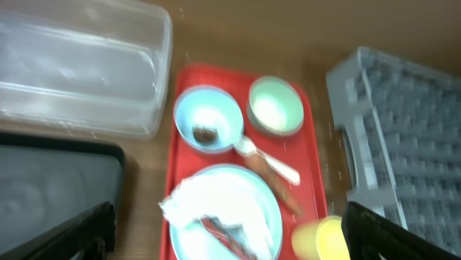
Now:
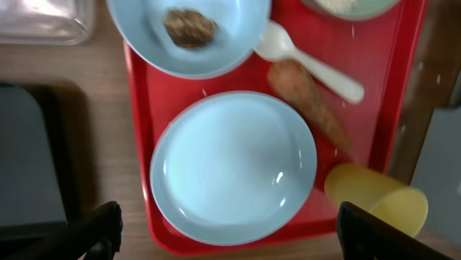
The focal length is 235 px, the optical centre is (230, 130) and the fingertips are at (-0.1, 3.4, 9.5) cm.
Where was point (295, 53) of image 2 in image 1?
[258, 152]
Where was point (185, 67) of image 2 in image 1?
[200, 147]
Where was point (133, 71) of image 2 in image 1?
[173, 147]
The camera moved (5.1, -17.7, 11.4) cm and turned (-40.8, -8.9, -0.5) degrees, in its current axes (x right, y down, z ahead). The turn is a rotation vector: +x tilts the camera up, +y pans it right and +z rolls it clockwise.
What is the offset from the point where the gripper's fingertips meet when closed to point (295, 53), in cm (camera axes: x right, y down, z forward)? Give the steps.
In image 1: (258, 152)
Lens distortion: small
Corrected for the turn = (258, 152) rotated by (40.8, 8.9, 0.5) degrees = (309, -40)
Parallax in y = -40 - 53 = -93 px
Pixels from centre = -40 - 130 = -170 px
Depth = (focal length * move down - pixels from centre * move ahead) / parallax = (235 * (-17.7) - (-170) * 11.4) / (-93) = (-4159.5 - (-1938)) / (-93) = -2221.5 / (-93) = 23.9 cm
Right of the camera = (x - centre x) * depth / focal length = (295 - 230) * 23.9 / 235 = 6.6 cm
Down from the camera = (y - centre y) * depth / focal length = (53 - 130) * 23.9 / 235 = -7.8 cm
From the fingertips = (right, down, depth) - fingertips = (6.6, -7.8, 23.9) - (-0.1, 3.4, 9.5) = (6.7, -11.2, 14.4) cm
Between the fingers? no
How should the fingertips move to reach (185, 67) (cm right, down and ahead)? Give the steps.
In image 1: (200, 147)
Lens distortion: small
Corrected for the turn = (200, 147) rotated by (40.8, 8.9, 0.5) degrees = (236, -45)
Parallax in y = -45 - 67 = -112 px
Pixels from centre = -45 - 130 = -175 px
Depth = (focal length * move down - pixels from centre * move ahead) / parallax = (235 * (-17.7) - (-175) * 11.4) / (-112) = (-4159.5 - (-1995)) / (-112) = -2164.5 / (-112) = 19.3 cm
Right of the camera = (x - centre x) * depth / focal length = (185 - 230) * 19.3 / 235 = -3.7 cm
Down from the camera = (y - centre y) * depth / focal length = (67 - 130) * 19.3 / 235 = -5.2 cm
From the fingertips = (right, down, depth) - fingertips = (-3.7, -5.2, 19.3) - (-0.1, 3.4, 9.5) = (-3.6, -8.6, 9.8) cm
Between the fingers? no
